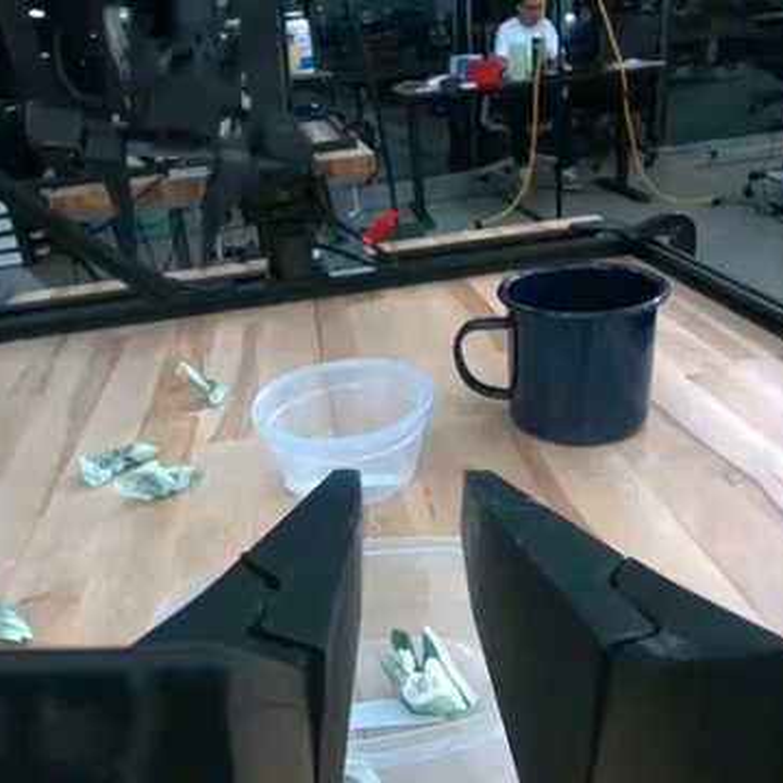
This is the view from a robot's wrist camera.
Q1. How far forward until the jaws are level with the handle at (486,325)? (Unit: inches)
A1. 13.6

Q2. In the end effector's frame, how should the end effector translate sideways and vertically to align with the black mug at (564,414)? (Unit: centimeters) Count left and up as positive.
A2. (-11.3, -10.9)

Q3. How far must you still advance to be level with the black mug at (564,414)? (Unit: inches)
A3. 12.0

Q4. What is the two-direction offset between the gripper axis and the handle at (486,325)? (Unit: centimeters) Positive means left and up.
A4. (-6.9, -6.4)

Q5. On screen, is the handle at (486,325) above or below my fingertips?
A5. above

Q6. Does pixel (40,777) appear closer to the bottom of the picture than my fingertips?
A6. yes

